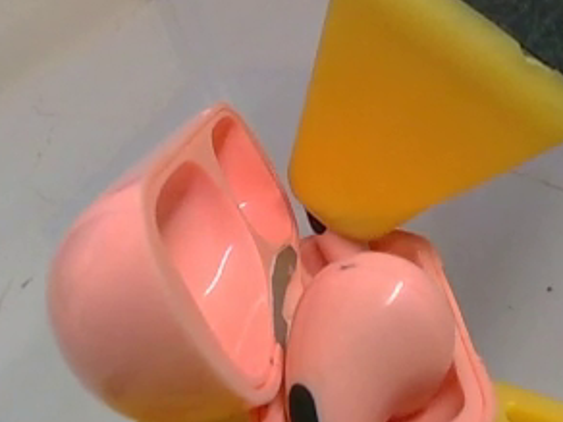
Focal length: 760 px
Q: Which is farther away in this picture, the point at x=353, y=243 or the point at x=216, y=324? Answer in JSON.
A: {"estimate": "point at x=353, y=243"}
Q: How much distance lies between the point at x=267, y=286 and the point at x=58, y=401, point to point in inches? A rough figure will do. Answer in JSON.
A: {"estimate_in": 10}
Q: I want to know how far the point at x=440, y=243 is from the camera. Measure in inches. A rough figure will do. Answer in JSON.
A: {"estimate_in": 13}
